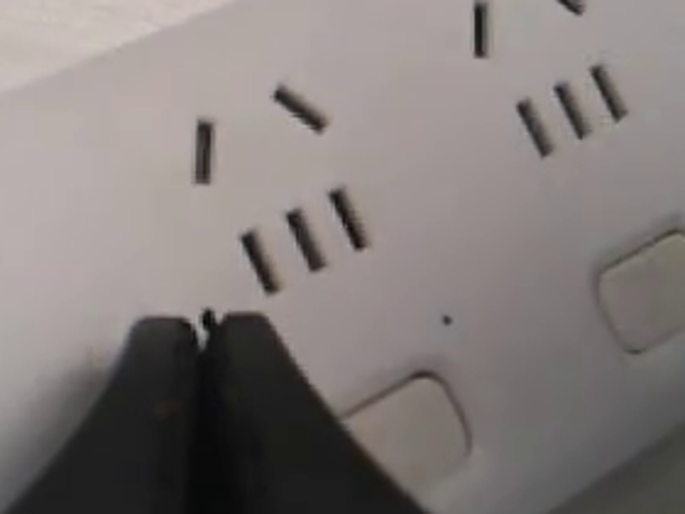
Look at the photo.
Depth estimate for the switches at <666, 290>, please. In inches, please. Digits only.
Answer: 6.6
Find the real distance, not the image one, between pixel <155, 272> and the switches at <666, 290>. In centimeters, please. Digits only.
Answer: 7.1
